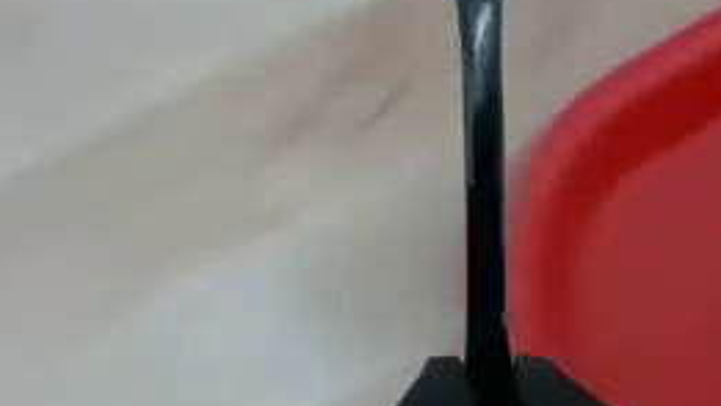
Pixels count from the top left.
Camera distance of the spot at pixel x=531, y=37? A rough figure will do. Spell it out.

twenty-five centimetres

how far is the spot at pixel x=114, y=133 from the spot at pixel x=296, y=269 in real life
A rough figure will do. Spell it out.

six centimetres

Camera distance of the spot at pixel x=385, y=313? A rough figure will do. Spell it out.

twenty-two centimetres

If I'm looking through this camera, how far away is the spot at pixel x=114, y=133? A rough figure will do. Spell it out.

twenty-three centimetres

